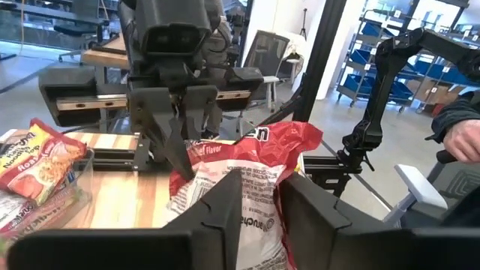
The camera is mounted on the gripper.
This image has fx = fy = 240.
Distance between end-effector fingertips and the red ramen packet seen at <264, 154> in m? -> About 0.012 metres.
